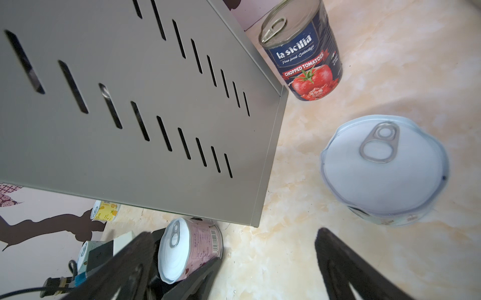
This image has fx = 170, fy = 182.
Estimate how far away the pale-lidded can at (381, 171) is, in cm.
11.6
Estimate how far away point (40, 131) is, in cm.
9.2
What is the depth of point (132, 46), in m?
0.123
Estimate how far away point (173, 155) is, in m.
0.146
